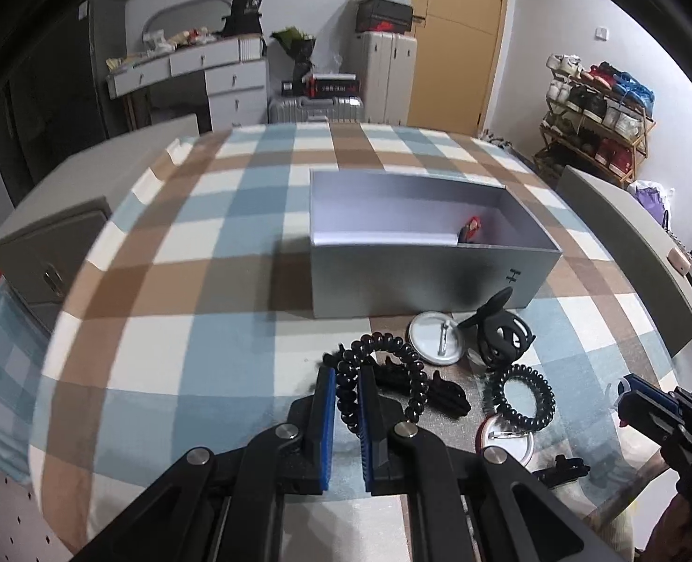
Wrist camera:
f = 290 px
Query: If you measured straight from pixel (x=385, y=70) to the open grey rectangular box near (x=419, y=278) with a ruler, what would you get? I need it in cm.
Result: 161
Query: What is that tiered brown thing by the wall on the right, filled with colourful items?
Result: It's a rack holding pairs of shoes.
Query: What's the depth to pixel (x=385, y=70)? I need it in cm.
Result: 127
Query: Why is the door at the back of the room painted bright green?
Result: It isn't green; it's a tan-brown door.
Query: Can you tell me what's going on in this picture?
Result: A gripper is holding a black beaded loop over a checked table with an open grey box and several small items, in a room with furniture and luggage behind.
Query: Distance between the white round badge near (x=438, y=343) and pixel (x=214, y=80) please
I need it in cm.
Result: 168
